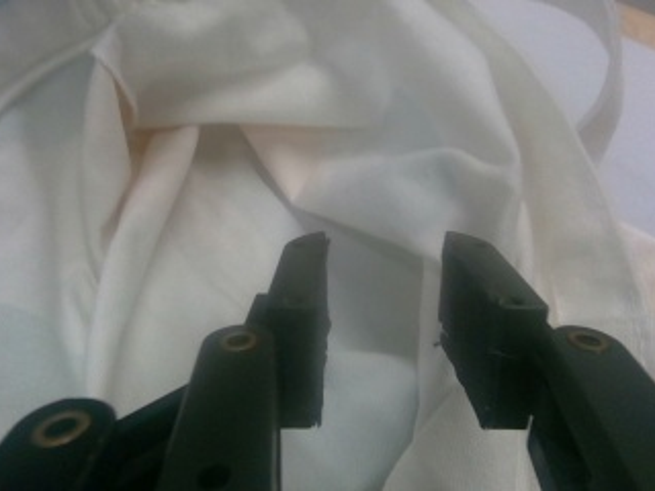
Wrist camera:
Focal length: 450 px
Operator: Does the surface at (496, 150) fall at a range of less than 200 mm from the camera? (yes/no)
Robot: Yes
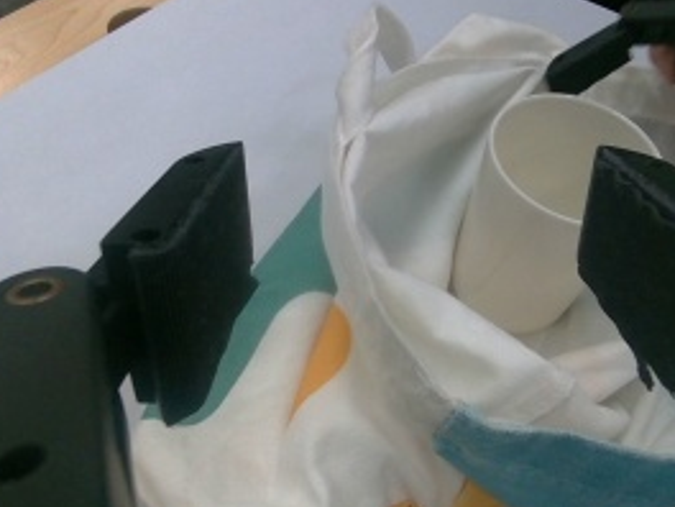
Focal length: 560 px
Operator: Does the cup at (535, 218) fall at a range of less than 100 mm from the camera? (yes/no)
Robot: No
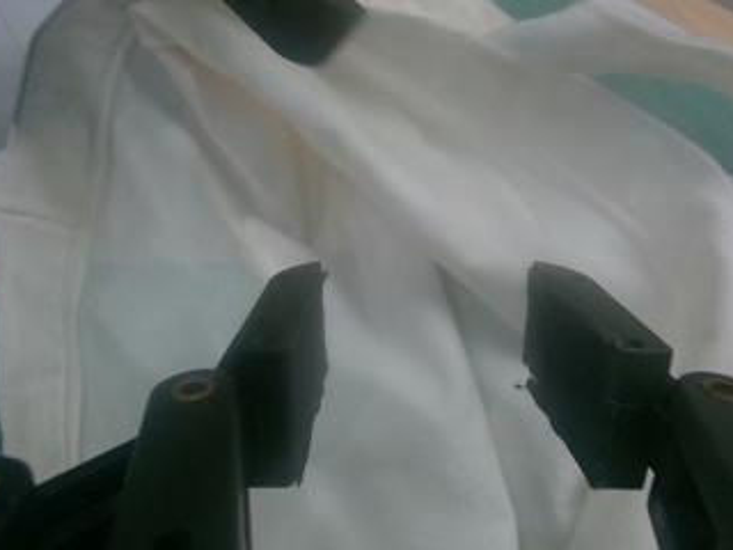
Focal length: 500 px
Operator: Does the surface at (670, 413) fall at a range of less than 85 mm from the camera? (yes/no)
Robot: Yes
